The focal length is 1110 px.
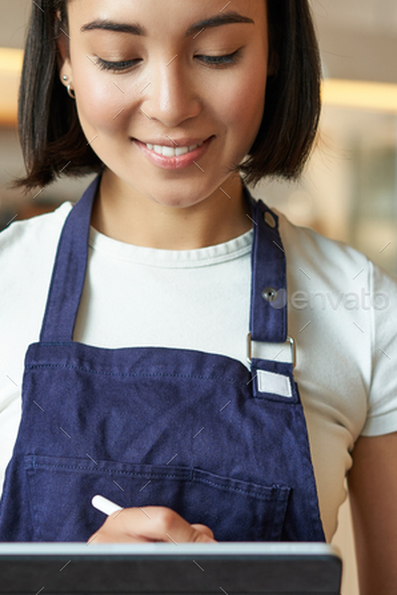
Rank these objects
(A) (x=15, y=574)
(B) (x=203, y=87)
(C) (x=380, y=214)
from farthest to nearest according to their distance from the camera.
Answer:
1. (C) (x=380, y=214)
2. (B) (x=203, y=87)
3. (A) (x=15, y=574)

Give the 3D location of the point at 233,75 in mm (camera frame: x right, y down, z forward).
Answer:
(32, -204, 1020)

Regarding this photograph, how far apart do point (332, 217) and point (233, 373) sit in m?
4.72

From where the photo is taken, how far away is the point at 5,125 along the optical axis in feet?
16.4

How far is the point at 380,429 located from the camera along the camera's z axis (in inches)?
44.1

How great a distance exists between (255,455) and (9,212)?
3.97 metres

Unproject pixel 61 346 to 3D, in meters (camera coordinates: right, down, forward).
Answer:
(-0.13, 0.05, 1.06)

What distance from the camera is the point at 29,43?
3.82 feet

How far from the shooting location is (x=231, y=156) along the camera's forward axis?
3.45 feet

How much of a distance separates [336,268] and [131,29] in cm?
35

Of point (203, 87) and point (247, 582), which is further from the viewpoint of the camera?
point (203, 87)

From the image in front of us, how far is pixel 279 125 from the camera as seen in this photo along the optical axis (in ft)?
3.83

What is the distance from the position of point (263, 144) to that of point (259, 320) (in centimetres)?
20

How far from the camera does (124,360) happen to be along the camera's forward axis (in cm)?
107

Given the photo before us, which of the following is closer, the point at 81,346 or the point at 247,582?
the point at 247,582

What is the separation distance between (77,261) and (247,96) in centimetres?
24

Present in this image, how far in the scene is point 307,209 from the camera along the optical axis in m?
5.68

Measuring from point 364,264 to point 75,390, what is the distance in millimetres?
336

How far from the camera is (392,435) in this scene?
1122 millimetres

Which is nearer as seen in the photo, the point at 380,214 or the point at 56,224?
the point at 56,224

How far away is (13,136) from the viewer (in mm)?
5233

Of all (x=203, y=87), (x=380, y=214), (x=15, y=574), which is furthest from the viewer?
(x=380, y=214)

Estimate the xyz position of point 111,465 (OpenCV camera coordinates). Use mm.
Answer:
(-81, 156, 1025)
